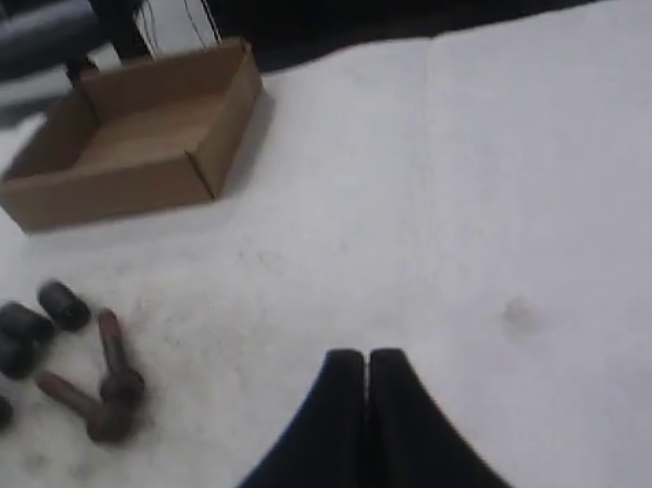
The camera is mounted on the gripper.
Q: the camera and the point at (184, 329) less than 10 inches apart? Yes or no?
A: No.
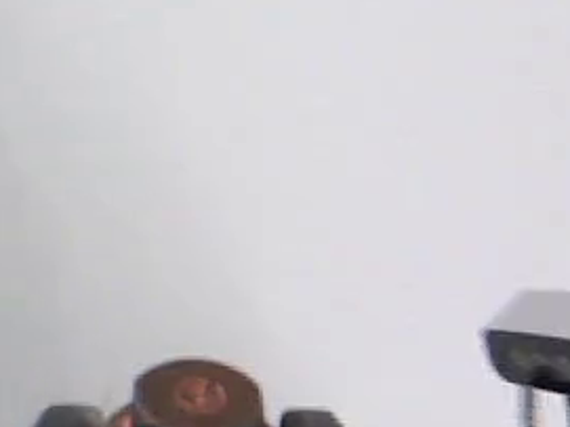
Q: the camera and the point at (356, 282) less than 20 inches apart? Yes or no?
A: No.
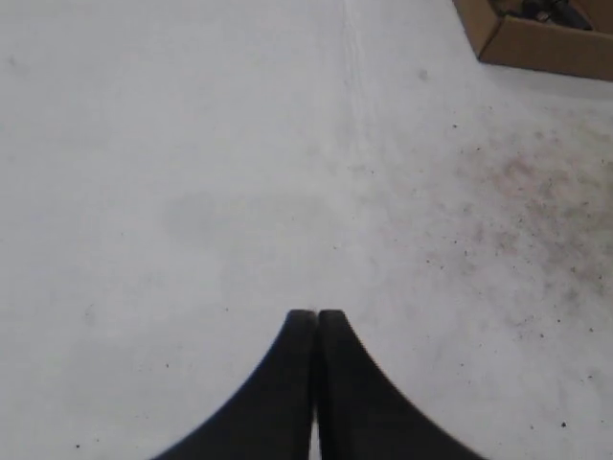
Q: the camera and the point at (102, 313) less than 5 inches apart? Yes or no?
A: No.
